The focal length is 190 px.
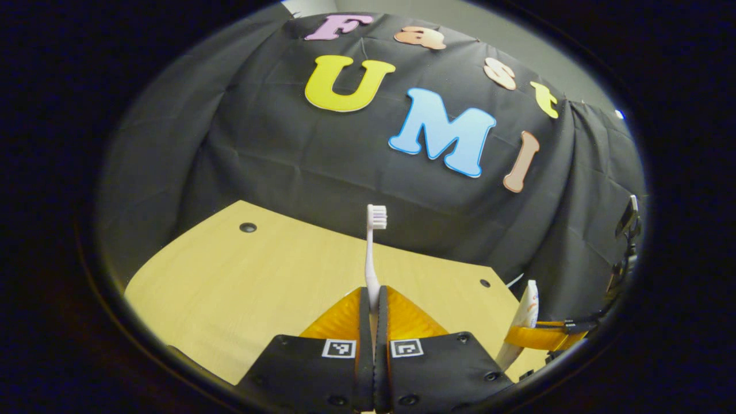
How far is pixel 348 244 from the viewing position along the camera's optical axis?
0.630m

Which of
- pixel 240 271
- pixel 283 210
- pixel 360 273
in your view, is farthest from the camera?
pixel 283 210

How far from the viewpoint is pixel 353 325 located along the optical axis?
3.25 inches

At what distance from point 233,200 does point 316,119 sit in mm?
523

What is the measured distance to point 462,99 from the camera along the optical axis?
0.490 meters

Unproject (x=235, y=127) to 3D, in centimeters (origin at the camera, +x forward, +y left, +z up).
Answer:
(50.5, 52.0, 37.5)

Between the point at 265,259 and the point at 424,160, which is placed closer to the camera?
the point at 265,259

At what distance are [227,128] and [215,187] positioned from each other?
0.989 ft

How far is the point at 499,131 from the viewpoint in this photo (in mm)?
540

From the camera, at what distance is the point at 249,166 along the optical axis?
0.589 meters

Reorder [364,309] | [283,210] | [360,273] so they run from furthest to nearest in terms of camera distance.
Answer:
[283,210] → [360,273] → [364,309]

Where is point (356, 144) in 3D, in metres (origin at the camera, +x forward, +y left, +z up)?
(0.577, 0.041, 0.257)

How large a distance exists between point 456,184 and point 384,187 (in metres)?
0.283

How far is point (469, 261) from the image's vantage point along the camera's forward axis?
2.558 ft

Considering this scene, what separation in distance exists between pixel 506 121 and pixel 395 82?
49.4cm

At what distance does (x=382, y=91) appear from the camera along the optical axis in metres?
0.490

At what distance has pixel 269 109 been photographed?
1.618ft

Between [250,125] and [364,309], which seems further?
[250,125]

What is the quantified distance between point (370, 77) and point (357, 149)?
1.007 feet

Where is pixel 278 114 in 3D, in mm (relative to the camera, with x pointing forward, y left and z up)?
(506, 318, 394)

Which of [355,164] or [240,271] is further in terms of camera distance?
[355,164]

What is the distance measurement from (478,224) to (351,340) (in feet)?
2.701

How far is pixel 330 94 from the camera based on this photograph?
0.489m
